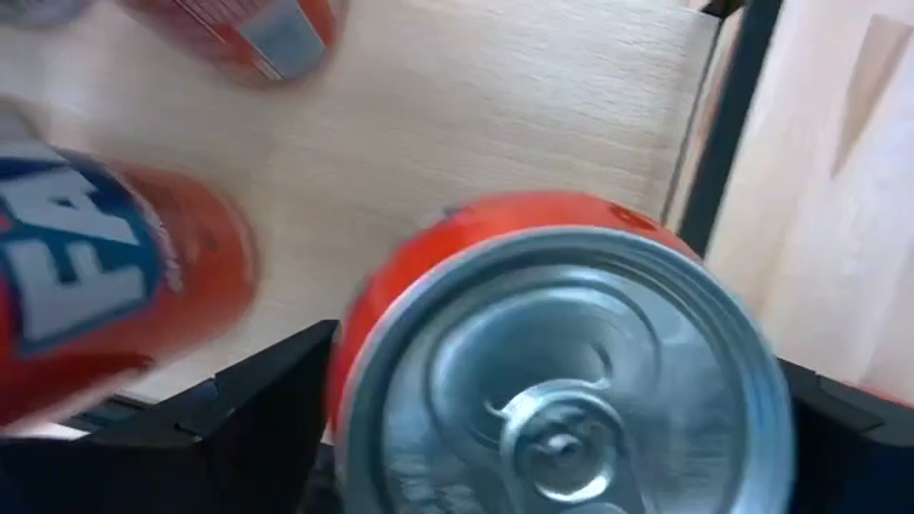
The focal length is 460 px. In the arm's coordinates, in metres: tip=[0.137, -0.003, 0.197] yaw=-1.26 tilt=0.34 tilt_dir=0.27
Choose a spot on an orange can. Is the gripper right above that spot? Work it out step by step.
Orange can: pixel (556, 356)
Spot straight below the gripper: (502, 341)
Gap right in the picture ≈ 0.004 m
Gap up in the picture ≈ 0.005 m, after correcting for the viewing angle (in raw pixels, the point is below the landing spot)
Picture right, in the arm's axes = (cos(yaw), sin(yaw)) = (cos(-1.26), sin(-1.26)) = (0.306, -0.952)
Picture up, in the arm's axes = (-sin(yaw), cos(yaw)) = (0.952, 0.306)
Move = gap right × picture right + gap up × picture up = 0.004 × (0.306, -0.952) + 0.005 × (0.952, 0.306) = (0.006, -0.002) m
Goal = tip + move = (0.137, -0.003) + (0.006, -0.002) = (0.143, -0.005) m
Length of the move = √(0.006² + (-0.002)²) = 0.006 m
Lined up (within 0.02 m)? 0.006 < 0.02, so yes
